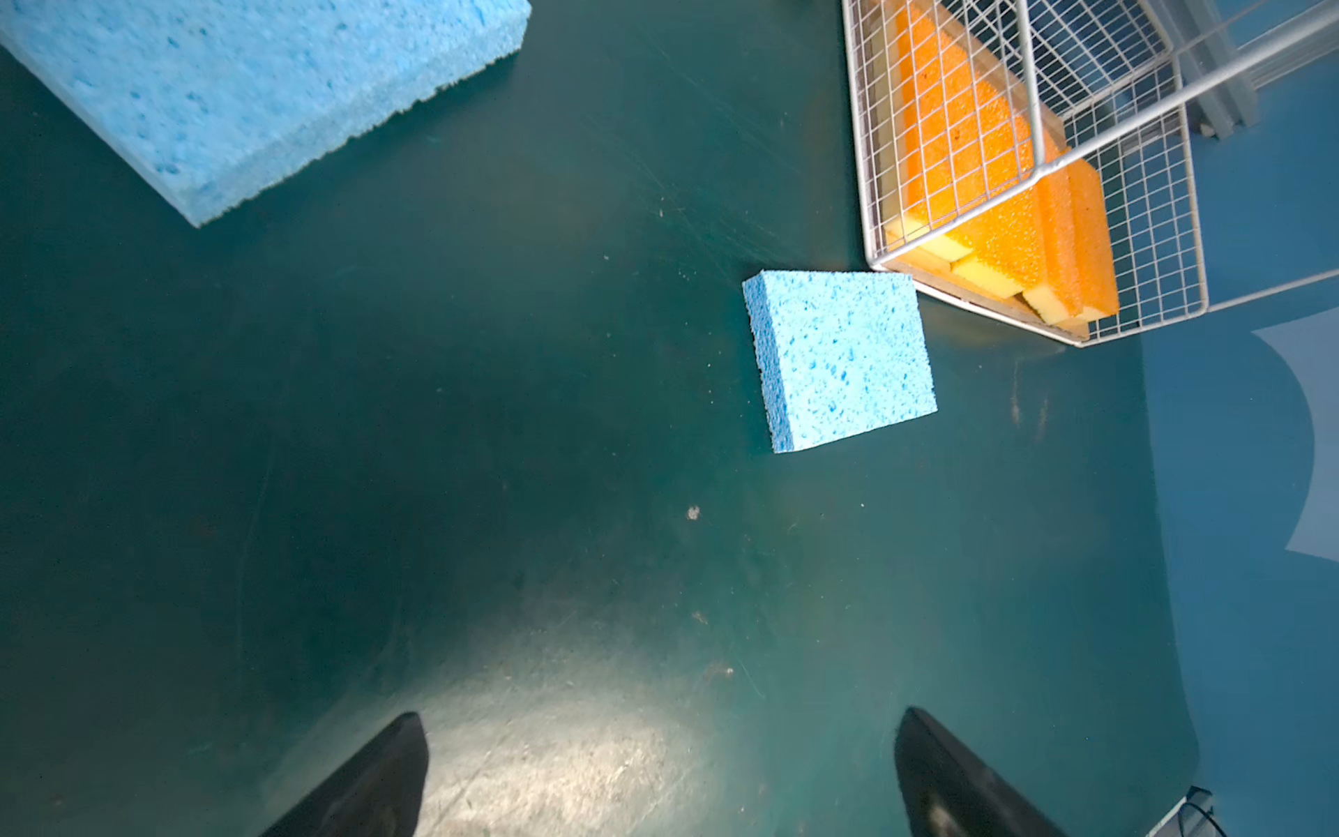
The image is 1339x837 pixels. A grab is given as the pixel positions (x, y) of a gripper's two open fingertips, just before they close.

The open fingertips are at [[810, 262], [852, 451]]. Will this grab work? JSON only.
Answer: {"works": true}

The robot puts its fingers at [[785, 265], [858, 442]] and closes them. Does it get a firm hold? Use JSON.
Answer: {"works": true}

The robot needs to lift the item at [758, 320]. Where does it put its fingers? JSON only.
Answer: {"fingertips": [[808, 264], [861, 445]]}

